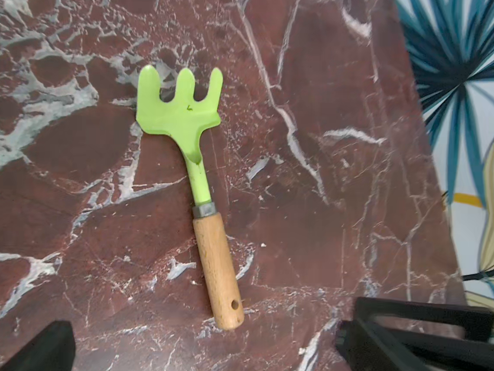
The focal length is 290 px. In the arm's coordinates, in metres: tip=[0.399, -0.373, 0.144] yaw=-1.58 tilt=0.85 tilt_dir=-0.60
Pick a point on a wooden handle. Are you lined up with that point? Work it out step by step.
Wooden handle: at (215, 256)
Where the gripper would land, going straight down: (113, 280)
Gap right in the picture: about 0.068 m
Gap up in the picture: about 0.013 m
Picture right, in the arm's axes = (cos(yaw), sin(yaw)) = (cos(-1.58), sin(-1.58)) = (-0.009, -1.000)
Picture up, in the arm's axes = (-sin(yaw), cos(yaw)) = (1.000, -0.009)
Move = gap right * picture right + gap up * picture up = 0.068 * (-0.009, -1.000) + 0.013 * (1.000, -0.009) = (0.012, -0.068) m
Target = tip + move = (0.399, -0.373) + (0.012, -0.068) = (0.411, -0.441) m
Distance to move = sqrt(0.012^2 + (-0.068)^2) = 0.069 m
Lined up (within 0.02 m)? 0.069 >= 0.02, so no
